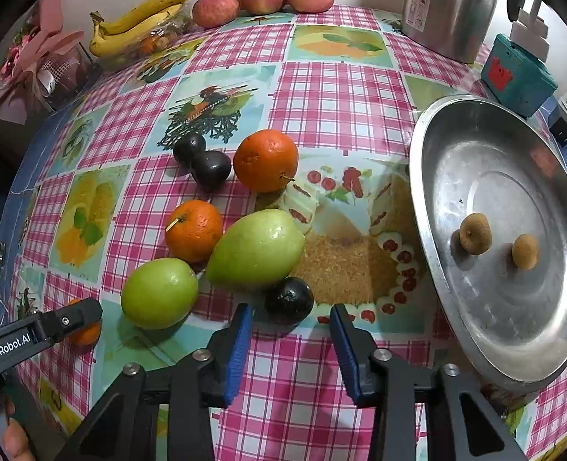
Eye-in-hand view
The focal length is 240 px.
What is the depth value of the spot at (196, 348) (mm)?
127mm

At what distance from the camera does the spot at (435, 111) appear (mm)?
126mm

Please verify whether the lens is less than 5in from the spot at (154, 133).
no

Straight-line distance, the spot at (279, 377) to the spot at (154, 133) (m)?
0.231m

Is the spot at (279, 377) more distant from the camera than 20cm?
no

